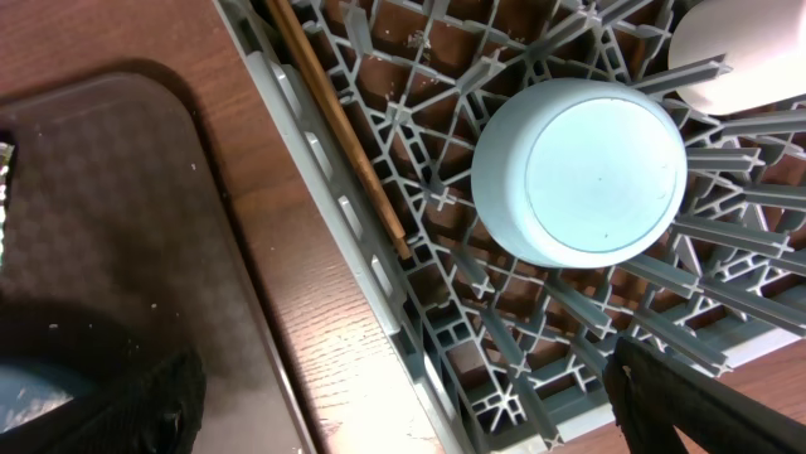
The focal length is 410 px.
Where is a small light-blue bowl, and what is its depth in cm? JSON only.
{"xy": [577, 174], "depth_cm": 21.2}
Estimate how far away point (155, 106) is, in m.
0.290
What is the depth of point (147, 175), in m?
0.299
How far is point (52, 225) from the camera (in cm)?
30.4
